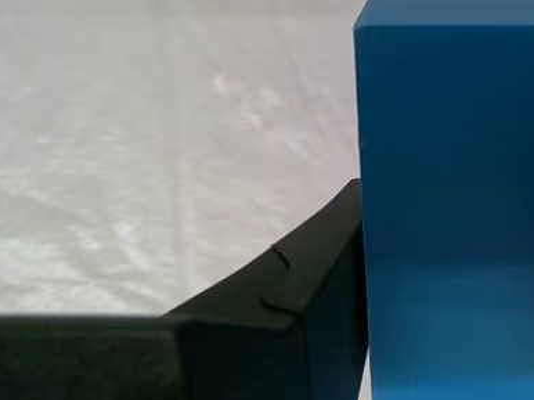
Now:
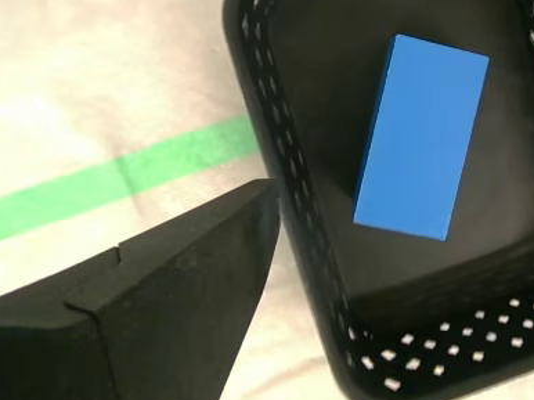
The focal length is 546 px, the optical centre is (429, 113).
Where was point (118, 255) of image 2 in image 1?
on the gripper
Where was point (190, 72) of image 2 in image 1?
out of view
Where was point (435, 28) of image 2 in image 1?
out of view
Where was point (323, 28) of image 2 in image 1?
out of view
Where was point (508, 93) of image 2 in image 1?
out of view
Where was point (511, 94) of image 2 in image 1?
out of view
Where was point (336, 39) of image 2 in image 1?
out of view
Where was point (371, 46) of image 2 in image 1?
out of view
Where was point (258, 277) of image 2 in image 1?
on the gripper
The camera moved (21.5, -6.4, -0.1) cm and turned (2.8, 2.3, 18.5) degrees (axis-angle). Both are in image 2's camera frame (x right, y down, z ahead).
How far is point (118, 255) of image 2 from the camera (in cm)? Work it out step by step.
Match in image 1: it moves with the camera, so can't triangulate
Depth by eye ≈ 7.1 cm
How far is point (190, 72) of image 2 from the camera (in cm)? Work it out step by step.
Match in image 1: out of view, so can't triangulate
Depth by eye ≈ 25.1 cm
